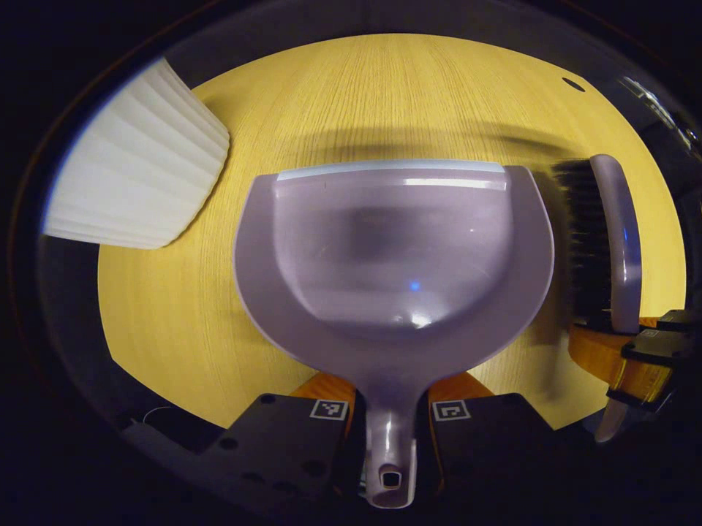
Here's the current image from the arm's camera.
Looking at this photo, what's the depth of the pale lilac dustpan @ (395, 264), in mm?
142 mm or so.
distance from camera to point (298, 237), in mm?
Estimated at 154 mm.
Point (393, 191) closer than 220 mm to the lens?
Yes.
